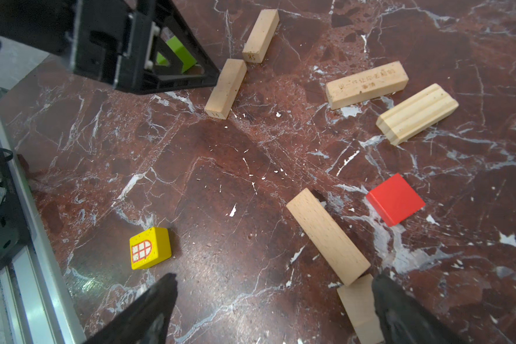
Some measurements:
Suppose the yellow cube near column 150, row 246 and the pale wedge-like block near column 377, row 82 swapped spots. In the image, which side of the pale wedge-like block near column 377, row 82 would the yellow cube near column 150, row 246 then be on: left or right? -> right
Which way should the camera turn, right or left, for the pale wedge-like block near column 377, row 82 to leave the frame before whatever is at the centre of the current view does? -> left
Someone faces the lens and wants the yellow cube near column 150, row 246. Starting from the red cube near column 393, row 198, which way should they reach, their left or right? -> right
